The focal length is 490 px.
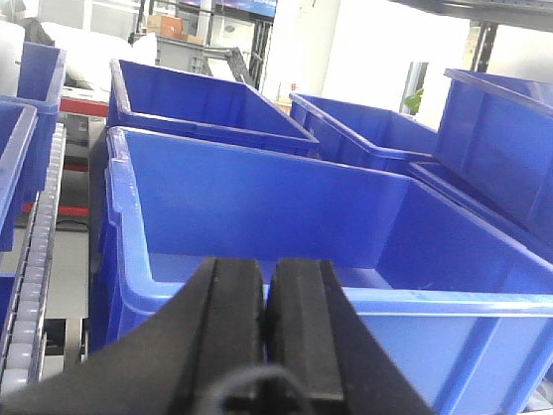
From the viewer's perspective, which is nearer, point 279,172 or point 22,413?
point 22,413

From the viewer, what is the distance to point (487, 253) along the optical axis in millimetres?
652

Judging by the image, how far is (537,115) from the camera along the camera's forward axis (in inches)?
29.42

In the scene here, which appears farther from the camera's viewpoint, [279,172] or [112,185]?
[279,172]

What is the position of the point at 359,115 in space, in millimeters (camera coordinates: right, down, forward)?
(230, -254, 1361)

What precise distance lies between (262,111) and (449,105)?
0.40 m

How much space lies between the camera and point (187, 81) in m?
1.17

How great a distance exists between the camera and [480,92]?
0.88m

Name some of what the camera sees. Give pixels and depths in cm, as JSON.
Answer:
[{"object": "roller track", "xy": [35, 258], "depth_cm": 61.0}, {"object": "blue box", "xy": [347, 219], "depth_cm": 78.4}]

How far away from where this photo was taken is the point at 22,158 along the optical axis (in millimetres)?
509

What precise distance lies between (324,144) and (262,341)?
1.08 meters

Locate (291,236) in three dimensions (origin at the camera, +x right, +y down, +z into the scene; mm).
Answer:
(23, 45, 755)

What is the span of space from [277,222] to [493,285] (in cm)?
29.8

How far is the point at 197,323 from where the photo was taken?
0.287 feet

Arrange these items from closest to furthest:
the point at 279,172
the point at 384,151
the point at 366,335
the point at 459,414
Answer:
the point at 366,335
the point at 459,414
the point at 279,172
the point at 384,151

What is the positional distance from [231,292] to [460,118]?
2.969ft

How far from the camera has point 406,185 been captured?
2.610 feet

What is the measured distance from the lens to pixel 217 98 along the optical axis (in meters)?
1.20
